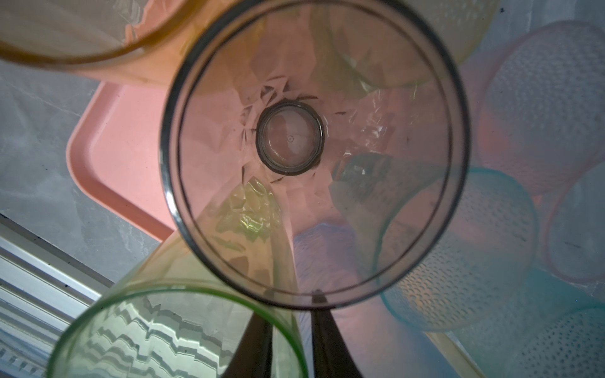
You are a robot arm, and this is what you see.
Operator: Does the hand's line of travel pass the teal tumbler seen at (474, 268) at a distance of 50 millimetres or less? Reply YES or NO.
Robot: NO
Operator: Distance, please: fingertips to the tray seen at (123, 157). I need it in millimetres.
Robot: 187 millimetres
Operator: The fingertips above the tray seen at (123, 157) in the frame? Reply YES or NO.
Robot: NO
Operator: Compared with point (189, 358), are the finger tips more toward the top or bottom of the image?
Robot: top
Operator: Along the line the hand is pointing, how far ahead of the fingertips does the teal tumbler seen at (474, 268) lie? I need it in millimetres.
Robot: 13 millimetres
